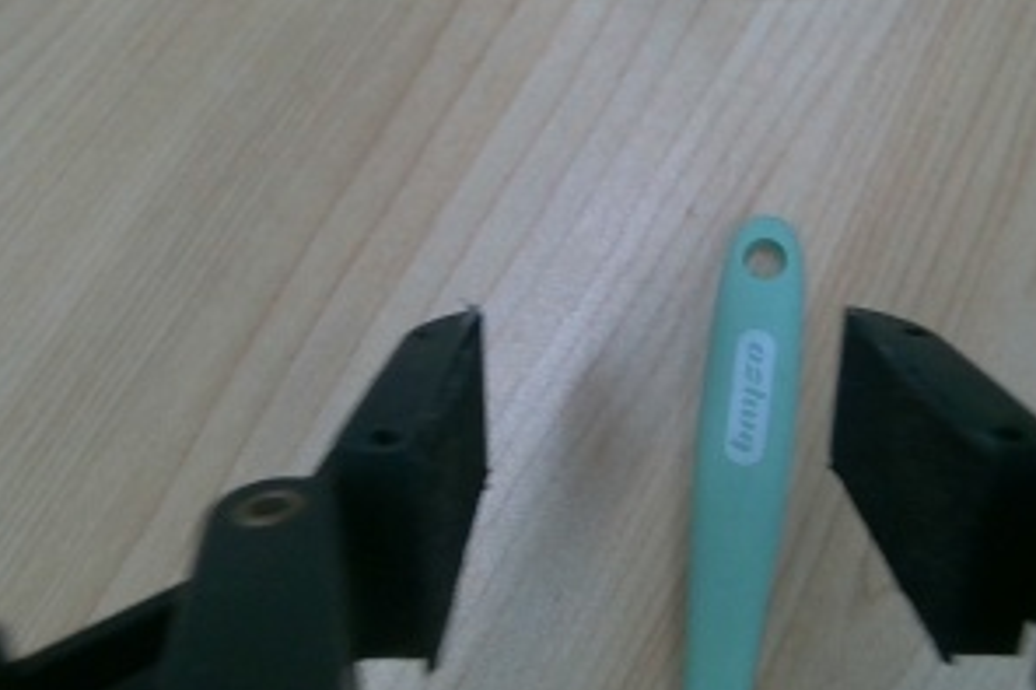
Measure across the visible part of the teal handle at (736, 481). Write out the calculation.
Actual span ≈ 1.7 cm
Edges: (694, 478), (785, 486)
Span in pixels = √((785 − 694)² + (486 − 478)²) = 91 px
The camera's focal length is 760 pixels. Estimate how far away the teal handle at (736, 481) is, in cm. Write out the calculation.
Depth = focal length × actual span / span in pixels = 760 × 1.7 / 91 = 14.2 cm
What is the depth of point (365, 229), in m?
0.162
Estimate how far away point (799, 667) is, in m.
0.143
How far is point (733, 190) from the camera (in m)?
0.153
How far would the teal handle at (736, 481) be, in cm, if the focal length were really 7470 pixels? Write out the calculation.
Depth = focal length × actual span / span in pixels = 7470 × 1.7 / 91 = 139.5 cm
